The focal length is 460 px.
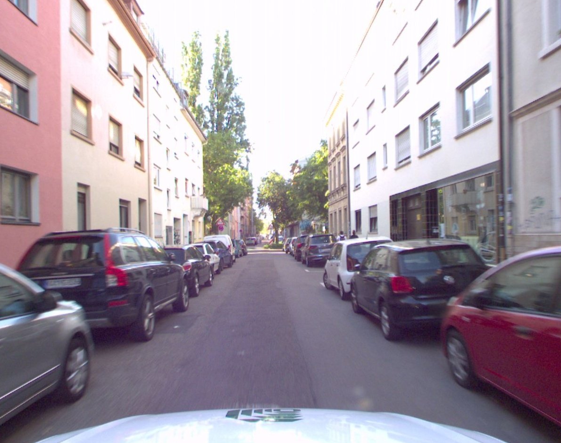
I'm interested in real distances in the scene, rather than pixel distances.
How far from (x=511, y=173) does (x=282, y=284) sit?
7.12 m

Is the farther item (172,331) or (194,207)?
(194,207)

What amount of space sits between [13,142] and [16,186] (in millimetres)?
1153

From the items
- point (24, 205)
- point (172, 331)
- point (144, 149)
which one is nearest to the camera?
point (172, 331)

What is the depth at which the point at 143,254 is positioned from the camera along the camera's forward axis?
7.32m

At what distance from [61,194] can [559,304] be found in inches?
528

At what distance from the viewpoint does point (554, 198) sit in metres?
9.36

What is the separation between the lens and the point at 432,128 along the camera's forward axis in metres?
16.4

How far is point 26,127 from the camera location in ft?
38.2

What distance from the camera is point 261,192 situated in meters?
61.0

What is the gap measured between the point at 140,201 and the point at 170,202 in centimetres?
631

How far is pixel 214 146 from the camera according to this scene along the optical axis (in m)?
49.1

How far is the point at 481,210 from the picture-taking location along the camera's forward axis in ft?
45.0

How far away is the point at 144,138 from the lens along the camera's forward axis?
76.3ft

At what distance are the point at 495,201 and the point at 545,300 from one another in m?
8.50

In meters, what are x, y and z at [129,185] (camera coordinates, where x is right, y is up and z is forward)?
(-6.89, 1.61, 20.53)

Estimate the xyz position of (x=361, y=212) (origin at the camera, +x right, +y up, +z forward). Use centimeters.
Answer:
(500, 52, 2913)

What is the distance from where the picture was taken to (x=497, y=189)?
11586 millimetres

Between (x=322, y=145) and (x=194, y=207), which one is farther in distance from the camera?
(x=322, y=145)

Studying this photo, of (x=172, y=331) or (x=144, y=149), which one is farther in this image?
(x=144, y=149)

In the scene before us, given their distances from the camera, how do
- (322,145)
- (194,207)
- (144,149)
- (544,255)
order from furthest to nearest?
(322,145)
(194,207)
(144,149)
(544,255)

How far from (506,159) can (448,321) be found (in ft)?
24.6

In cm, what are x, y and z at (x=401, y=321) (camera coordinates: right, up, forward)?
(173, -142, 667)
